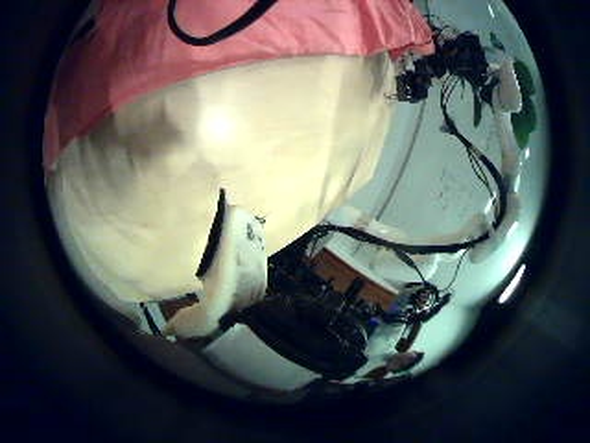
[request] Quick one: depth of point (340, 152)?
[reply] ~300 millimeters
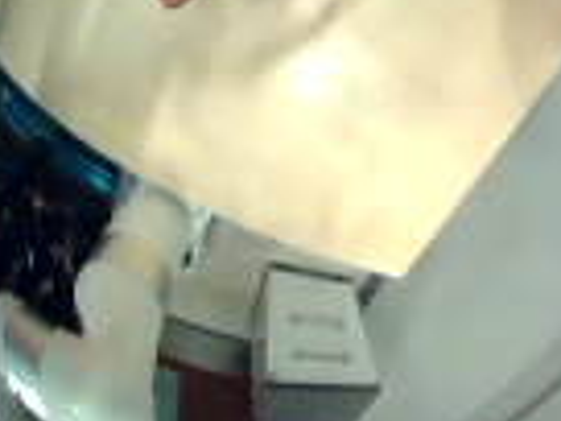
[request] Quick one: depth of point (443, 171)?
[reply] ~353 millimeters
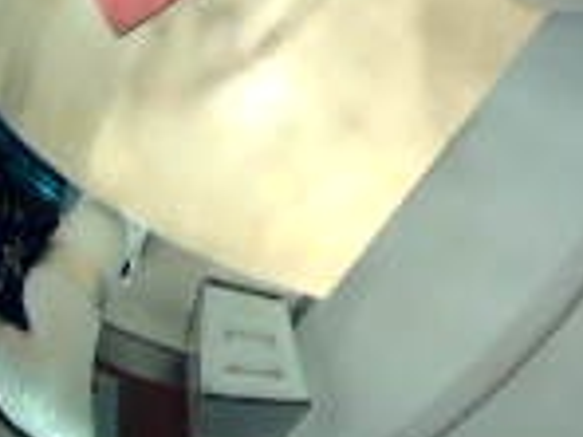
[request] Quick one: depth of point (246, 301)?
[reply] ~1383 millimeters
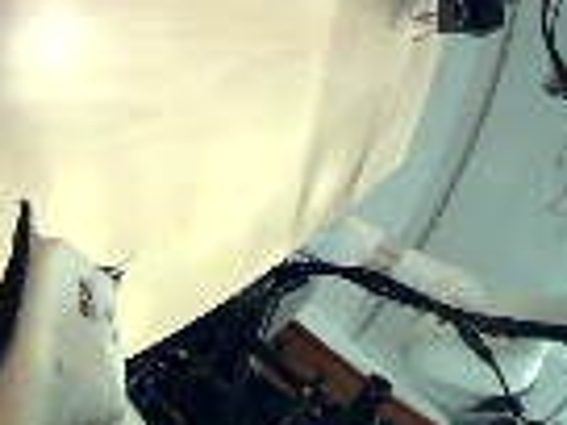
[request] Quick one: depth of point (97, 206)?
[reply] ~143 millimeters
